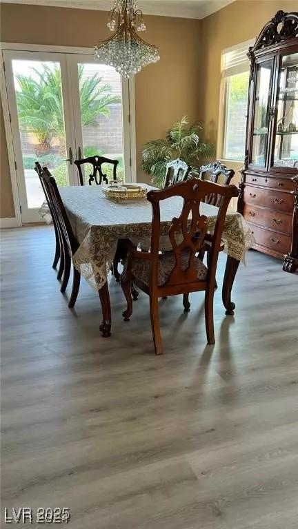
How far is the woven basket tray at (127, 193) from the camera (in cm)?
301.0
